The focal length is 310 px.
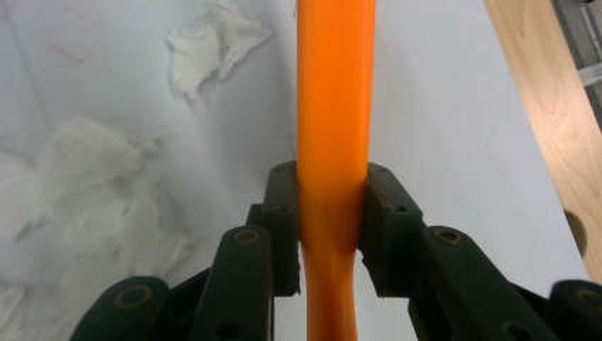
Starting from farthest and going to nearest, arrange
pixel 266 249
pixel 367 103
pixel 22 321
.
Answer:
pixel 22 321 → pixel 367 103 → pixel 266 249

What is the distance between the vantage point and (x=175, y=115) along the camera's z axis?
0.557 ft

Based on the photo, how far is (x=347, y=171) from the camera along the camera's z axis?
0.09 meters

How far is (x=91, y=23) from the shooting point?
0.540ft

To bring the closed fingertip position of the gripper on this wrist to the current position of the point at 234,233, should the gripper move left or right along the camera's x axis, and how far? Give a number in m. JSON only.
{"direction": "left", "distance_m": 0.024}

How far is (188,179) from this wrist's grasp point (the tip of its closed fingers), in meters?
0.09

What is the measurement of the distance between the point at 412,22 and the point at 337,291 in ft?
0.64

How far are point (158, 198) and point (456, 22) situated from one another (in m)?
0.23

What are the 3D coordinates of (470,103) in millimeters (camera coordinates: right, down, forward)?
(123, -48, 222)

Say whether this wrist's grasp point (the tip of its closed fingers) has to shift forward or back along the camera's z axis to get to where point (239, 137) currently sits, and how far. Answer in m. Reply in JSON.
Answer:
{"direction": "forward", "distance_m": 0.066}

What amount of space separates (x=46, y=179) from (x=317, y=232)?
14.3cm

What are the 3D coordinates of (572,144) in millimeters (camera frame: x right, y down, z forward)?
(242, -23, 272)

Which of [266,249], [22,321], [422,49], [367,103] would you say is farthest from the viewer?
[422,49]

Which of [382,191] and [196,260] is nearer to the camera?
[382,191]

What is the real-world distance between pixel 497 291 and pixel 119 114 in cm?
17.8

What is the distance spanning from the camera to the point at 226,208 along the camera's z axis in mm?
171

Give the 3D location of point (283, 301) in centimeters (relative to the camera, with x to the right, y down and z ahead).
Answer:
(-1.0, 7.5, 17.6)

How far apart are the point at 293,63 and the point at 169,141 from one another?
8.7cm

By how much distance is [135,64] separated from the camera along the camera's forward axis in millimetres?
168

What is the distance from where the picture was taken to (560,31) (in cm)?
28.0

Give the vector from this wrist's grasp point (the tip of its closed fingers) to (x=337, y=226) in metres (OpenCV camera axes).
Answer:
(0.002, 0.010, -0.020)

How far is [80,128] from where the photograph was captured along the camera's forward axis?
0.16 m

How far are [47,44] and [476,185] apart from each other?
273 mm

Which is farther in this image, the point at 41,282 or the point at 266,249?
the point at 41,282

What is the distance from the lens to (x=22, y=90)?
154mm

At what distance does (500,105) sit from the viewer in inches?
9.00

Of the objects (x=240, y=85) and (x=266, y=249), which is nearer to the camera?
(x=266, y=249)
